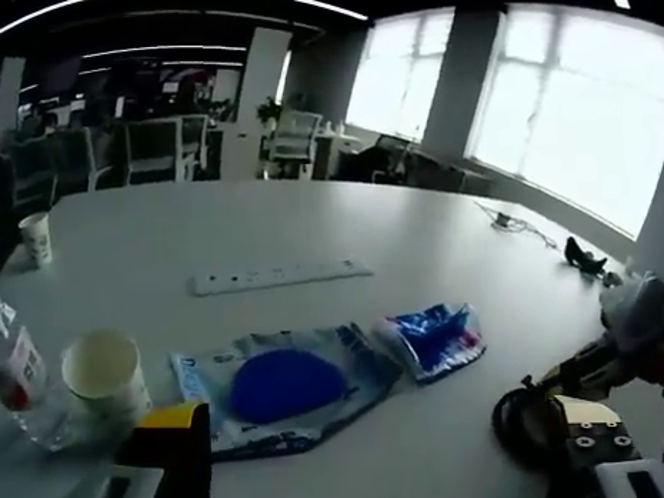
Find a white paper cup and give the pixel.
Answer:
(102, 371)

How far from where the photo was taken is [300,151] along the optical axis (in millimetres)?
3139

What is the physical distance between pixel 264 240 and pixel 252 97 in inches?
210.67

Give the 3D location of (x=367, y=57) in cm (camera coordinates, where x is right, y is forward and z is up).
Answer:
(43.1, 381.8, 284.8)

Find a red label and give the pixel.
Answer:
(12, 367)

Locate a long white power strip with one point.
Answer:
(283, 274)

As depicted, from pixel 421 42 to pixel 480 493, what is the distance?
158.06 inches

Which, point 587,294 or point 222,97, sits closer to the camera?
point 587,294

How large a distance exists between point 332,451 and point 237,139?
3020mm

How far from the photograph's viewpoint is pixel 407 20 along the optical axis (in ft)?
10.116

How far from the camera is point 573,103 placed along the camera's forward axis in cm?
156.3

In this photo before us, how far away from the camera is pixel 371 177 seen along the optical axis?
8.306 feet

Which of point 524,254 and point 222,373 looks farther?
point 524,254

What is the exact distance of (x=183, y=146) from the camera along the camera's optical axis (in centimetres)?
226.7

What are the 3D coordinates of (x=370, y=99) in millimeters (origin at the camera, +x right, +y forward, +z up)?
(474, 3800, 2082)

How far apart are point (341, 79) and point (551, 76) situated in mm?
3341

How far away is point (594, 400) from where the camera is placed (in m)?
0.195

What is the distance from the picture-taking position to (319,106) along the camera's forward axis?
489.8 centimetres

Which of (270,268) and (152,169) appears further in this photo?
(152,169)

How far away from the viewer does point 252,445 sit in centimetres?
19.7

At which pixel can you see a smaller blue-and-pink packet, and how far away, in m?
(436, 338), 0.341 m
